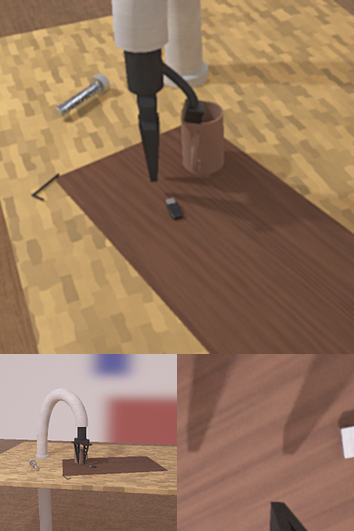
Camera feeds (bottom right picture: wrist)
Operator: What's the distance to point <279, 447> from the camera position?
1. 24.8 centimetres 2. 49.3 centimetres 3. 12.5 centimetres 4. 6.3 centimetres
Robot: 3
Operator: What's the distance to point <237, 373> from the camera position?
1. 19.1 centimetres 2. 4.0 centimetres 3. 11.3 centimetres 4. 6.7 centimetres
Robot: 3
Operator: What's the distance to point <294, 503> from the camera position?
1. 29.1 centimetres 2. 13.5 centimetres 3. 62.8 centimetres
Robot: 2
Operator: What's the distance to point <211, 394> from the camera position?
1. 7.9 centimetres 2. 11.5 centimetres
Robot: 2
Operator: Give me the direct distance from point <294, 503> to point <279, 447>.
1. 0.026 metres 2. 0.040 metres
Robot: 1
